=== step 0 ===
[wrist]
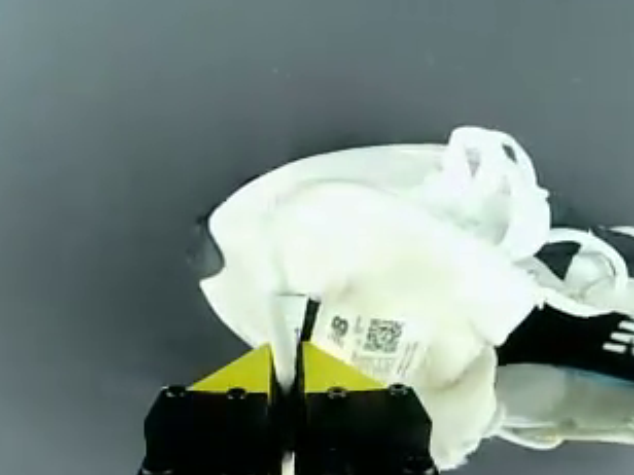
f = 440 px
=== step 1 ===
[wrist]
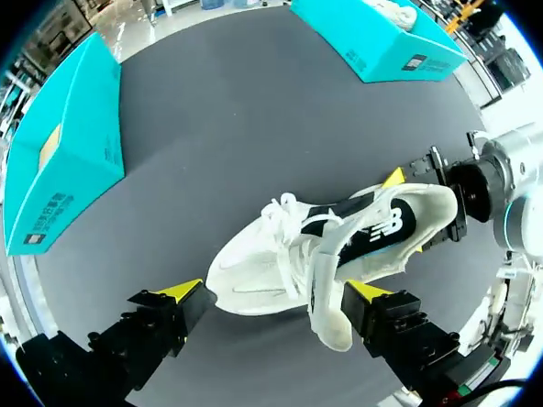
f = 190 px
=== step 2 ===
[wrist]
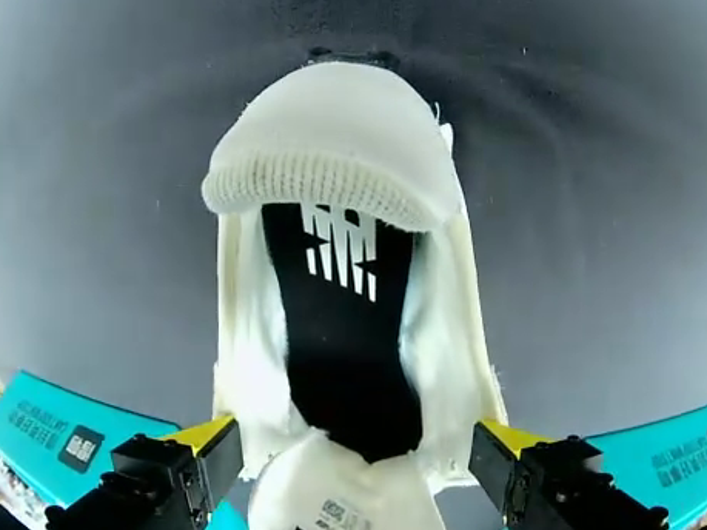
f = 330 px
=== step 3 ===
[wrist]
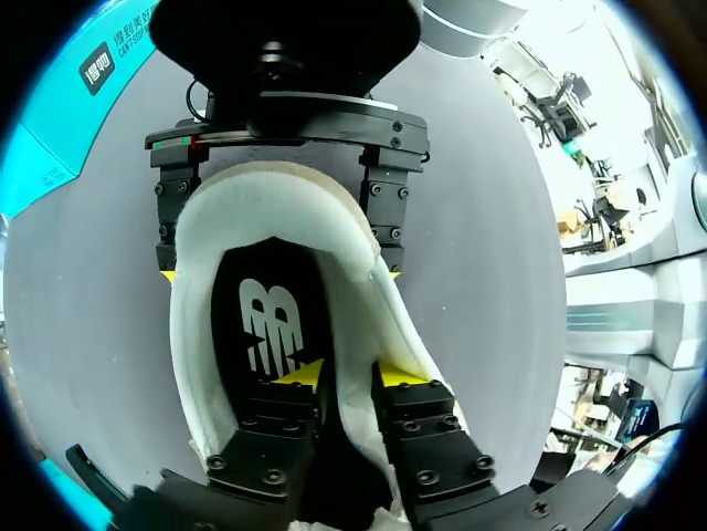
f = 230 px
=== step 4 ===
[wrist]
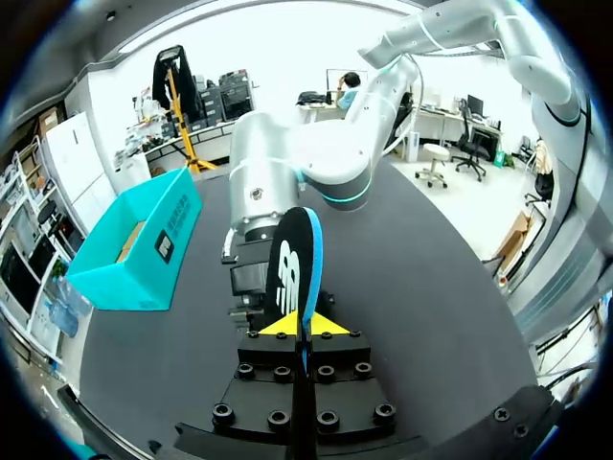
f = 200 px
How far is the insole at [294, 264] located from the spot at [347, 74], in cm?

242.4

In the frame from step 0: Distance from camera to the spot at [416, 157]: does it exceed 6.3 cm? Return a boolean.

True

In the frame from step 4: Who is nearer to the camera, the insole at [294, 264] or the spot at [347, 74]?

insole at [294, 264]

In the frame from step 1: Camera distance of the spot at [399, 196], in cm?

21.3

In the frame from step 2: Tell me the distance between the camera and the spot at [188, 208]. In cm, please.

17.3

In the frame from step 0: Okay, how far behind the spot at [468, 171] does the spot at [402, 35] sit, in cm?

5.2

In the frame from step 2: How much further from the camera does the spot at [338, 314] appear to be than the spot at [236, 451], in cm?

5.5

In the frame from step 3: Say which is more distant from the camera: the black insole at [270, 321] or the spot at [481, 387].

spot at [481, 387]

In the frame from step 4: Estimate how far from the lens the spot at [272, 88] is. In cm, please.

216.8

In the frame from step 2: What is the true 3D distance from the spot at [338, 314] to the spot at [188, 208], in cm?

11.0

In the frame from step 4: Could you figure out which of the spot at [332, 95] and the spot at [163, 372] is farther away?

spot at [332, 95]

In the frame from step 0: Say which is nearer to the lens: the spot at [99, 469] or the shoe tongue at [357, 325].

shoe tongue at [357, 325]

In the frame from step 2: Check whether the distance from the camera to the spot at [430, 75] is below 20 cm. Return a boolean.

True

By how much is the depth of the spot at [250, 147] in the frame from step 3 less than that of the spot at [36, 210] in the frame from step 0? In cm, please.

5.0

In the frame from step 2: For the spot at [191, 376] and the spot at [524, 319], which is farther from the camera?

spot at [191, 376]

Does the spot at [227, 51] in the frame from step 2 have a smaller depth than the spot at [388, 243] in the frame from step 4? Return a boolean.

True

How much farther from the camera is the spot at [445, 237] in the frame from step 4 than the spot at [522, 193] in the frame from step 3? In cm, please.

13.8

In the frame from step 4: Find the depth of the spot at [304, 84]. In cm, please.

219.7

